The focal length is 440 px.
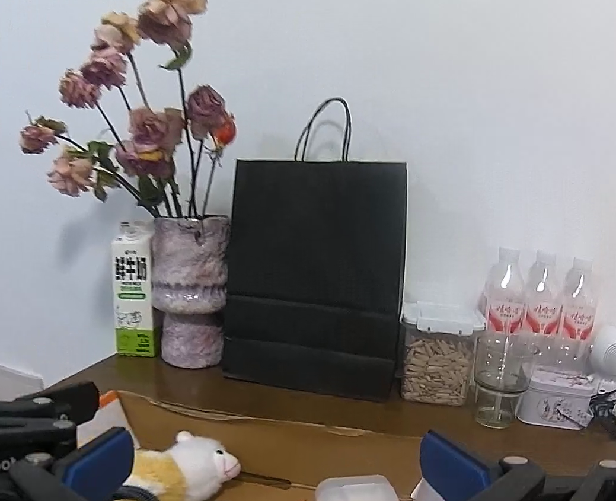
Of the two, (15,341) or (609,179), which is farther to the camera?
(15,341)

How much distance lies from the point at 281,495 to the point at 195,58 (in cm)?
72.6

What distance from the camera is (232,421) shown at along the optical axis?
1.267ft

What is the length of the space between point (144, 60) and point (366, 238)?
1.869 ft

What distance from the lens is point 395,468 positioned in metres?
0.355

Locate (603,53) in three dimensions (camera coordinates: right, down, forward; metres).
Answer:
(0.490, -0.354, 0.563)

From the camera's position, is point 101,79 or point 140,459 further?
point 101,79

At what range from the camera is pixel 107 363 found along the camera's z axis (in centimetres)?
67.0

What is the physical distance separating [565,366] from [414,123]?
1.425 feet

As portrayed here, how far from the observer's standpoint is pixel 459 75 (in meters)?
0.637

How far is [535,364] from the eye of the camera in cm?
55.7

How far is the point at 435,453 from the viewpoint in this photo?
4.55 inches

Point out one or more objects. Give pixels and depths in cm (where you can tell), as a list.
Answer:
- cardboard box (135, 420)
- table (544, 450): 44.9 cm

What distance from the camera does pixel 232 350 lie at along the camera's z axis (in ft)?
2.120

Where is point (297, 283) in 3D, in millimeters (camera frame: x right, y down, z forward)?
(-15, 46, 619)

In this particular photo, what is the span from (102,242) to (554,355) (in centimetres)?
84.5

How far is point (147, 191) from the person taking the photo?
0.657m

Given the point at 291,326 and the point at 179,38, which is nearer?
the point at 179,38
